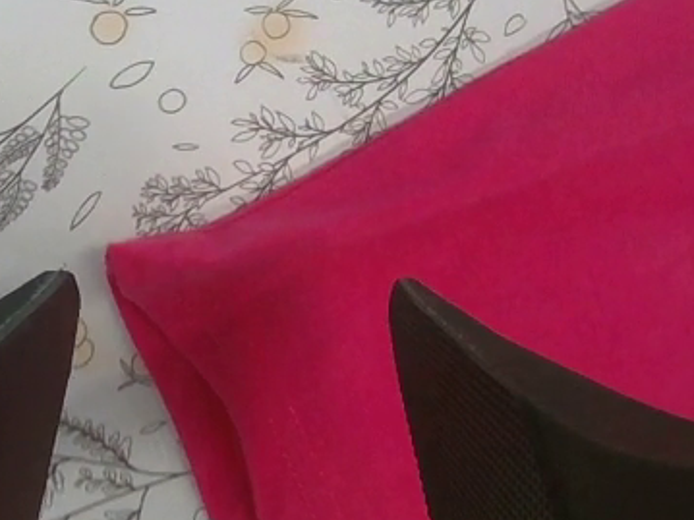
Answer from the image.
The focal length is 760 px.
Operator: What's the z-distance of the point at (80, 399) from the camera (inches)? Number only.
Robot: 7.0
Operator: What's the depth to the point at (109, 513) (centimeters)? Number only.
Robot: 18.4
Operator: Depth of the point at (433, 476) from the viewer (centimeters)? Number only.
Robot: 12.1
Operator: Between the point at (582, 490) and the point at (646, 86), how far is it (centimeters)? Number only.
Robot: 16.5
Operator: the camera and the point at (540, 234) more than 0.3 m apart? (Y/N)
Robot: N.
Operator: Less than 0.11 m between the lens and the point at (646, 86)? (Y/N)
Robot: N.
